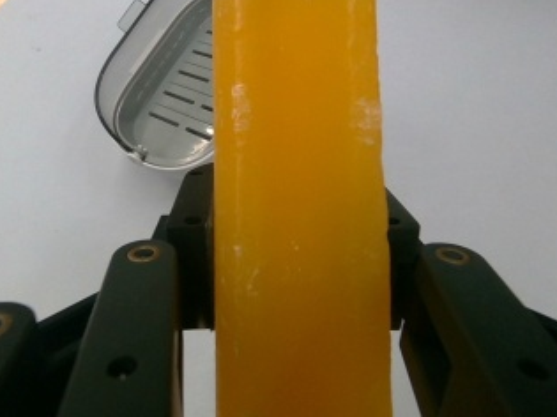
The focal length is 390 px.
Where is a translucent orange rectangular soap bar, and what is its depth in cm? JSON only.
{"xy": [301, 248], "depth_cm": 7.4}
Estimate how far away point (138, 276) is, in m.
0.069
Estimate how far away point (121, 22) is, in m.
0.206
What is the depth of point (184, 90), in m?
0.233
